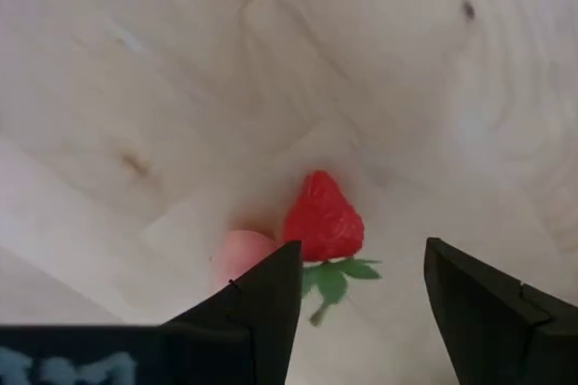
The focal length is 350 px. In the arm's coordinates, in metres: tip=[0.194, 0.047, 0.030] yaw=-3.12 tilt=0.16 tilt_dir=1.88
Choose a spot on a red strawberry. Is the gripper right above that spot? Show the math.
Red strawberry: pixel (323, 224)
Spot straight below the gripper: (350, 195)
Offset right in the image ~ -0.011 m
Offset up in the image ~ -0.007 m
Image right, in the arm's axes = (cos(yaw), sin(yaw)) = (cos(-3.12), sin(-3.12)) = (-1.000, -0.022)
Image up, in the arm's axes = (-sin(yaw), cos(yaw)) = (0.022, -1.000)
Move = offset right * image right + offset up * image up = -0.011 * (-1.000, -0.022) + (-0.007) * (0.022, -1.000) = (0.011, 0.007) m
Target = tip + move = (0.194, 0.047) + (0.011, 0.007) = (0.205, 0.054) m
Length of the move = sqrt(0.011**2 + 0.007**2) = 0.013 m
Lined up (within 0.02 m)? 0.013 < 0.02, so yes
